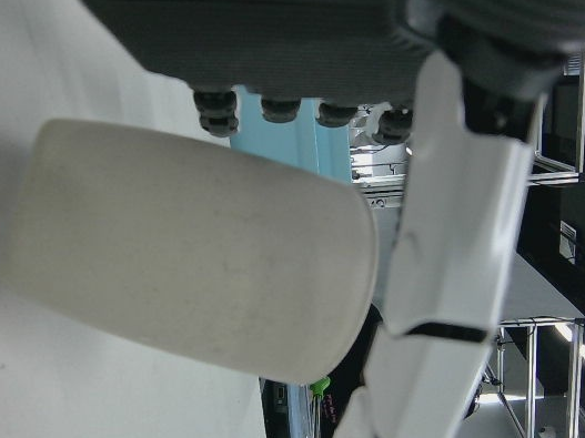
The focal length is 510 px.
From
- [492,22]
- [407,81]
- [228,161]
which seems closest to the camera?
[492,22]

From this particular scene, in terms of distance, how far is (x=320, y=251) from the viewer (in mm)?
114

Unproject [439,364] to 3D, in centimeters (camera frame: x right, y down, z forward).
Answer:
(2.5, 2.5, 8.7)

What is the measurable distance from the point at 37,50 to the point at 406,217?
5.84 inches

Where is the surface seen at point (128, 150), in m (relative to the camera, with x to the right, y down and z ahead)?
(-0.039, -0.016, 0.122)

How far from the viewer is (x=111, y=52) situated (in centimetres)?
23.5

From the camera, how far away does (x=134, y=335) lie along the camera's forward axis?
0.402ft

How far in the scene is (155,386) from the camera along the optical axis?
10.78 inches

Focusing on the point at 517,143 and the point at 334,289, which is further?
the point at 334,289

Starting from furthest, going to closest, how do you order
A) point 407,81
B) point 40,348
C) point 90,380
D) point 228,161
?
point 90,380
point 40,348
point 228,161
point 407,81

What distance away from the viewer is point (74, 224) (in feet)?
0.39

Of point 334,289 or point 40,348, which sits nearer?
point 334,289

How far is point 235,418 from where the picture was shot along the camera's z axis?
476mm

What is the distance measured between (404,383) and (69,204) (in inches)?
3.26

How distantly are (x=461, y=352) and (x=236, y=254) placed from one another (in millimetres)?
50

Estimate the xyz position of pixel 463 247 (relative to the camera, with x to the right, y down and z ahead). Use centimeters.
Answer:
(2.6, 0.4, 7.9)

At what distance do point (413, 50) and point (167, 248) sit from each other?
0.07 meters

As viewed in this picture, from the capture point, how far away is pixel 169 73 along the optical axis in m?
0.10

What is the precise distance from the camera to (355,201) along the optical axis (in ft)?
0.41

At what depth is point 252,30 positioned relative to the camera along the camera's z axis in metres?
0.08

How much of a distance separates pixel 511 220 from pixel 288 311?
5.4 centimetres

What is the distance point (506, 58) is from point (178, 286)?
0.08 meters

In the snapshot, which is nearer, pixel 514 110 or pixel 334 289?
pixel 514 110
